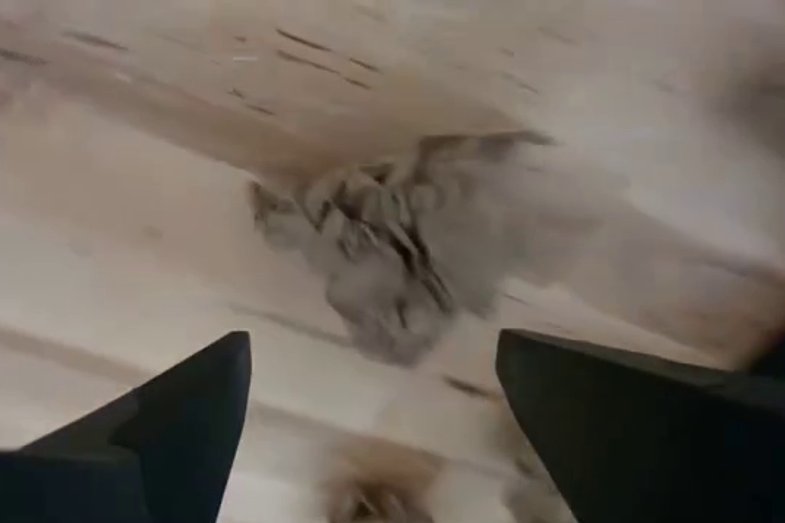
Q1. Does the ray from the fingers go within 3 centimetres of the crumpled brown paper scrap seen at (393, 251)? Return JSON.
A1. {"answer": true}

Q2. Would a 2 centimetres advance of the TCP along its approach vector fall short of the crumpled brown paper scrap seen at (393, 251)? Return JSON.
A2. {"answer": true}

